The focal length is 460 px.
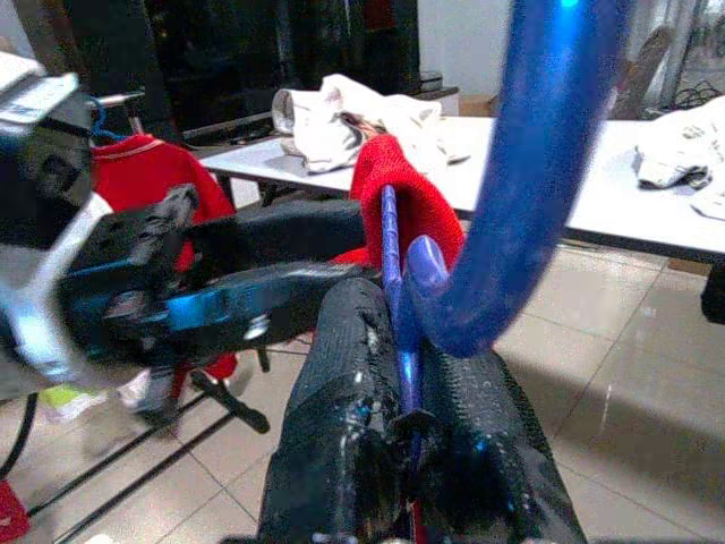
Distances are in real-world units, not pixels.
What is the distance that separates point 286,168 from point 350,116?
188 mm

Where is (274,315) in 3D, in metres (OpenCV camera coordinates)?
(-0.026, 0.014, 0.131)

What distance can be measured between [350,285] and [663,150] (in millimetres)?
768

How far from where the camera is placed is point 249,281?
129mm

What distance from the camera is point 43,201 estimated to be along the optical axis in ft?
0.404

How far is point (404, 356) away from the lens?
72 mm

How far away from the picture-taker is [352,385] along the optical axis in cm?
6.0

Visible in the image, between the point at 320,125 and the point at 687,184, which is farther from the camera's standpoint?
the point at 320,125

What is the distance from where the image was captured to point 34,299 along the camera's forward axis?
137 millimetres

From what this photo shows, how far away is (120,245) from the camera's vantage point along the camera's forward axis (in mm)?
139

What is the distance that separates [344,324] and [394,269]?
0.089 ft

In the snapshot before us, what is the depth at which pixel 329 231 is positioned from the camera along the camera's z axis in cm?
16.2

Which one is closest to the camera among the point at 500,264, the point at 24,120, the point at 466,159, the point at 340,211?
the point at 500,264

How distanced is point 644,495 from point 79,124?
116.4 centimetres

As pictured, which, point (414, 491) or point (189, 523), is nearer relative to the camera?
point (414, 491)

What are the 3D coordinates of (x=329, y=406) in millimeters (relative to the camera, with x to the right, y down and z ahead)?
(-4, 18, 59)

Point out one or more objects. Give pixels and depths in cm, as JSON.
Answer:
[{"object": "hook", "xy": [543, 170], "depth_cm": 4.4}]

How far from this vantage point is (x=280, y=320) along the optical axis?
132 mm
